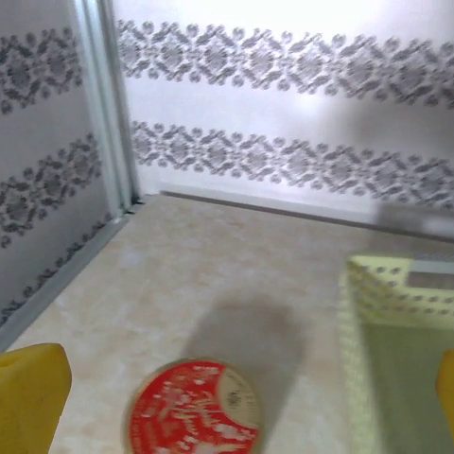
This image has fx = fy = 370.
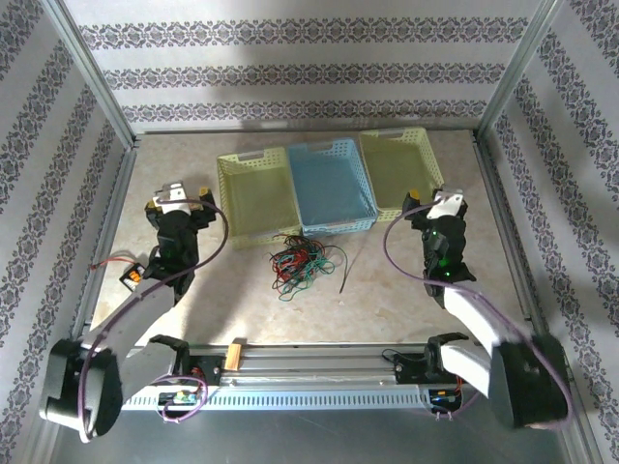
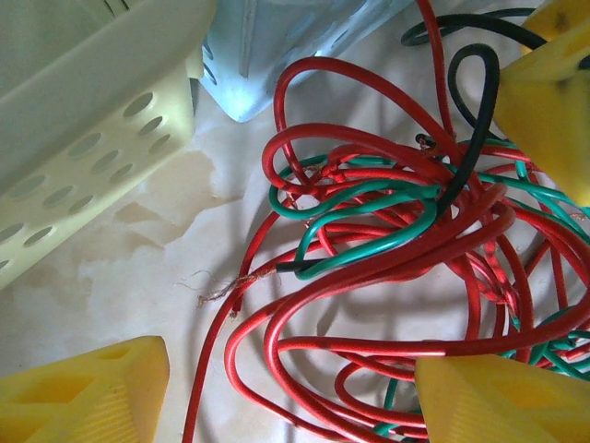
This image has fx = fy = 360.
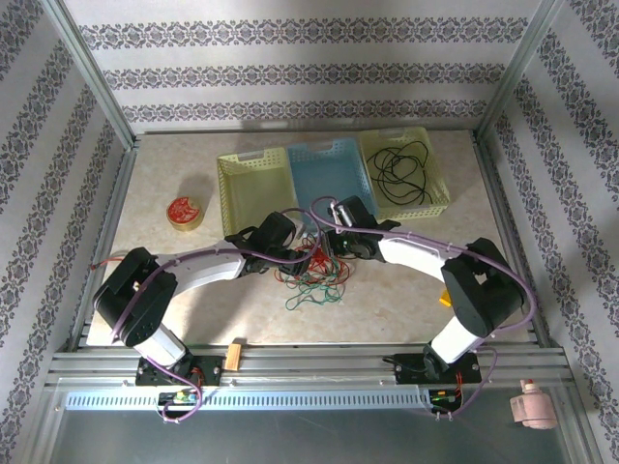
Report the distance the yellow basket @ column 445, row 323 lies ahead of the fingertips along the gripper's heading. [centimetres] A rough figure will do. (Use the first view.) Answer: 23 centimetres more.
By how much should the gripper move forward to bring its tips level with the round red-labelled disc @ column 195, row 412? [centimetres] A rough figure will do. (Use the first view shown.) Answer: 11 centimetres ahead.
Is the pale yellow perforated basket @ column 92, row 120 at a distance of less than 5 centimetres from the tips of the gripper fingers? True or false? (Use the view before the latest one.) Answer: False
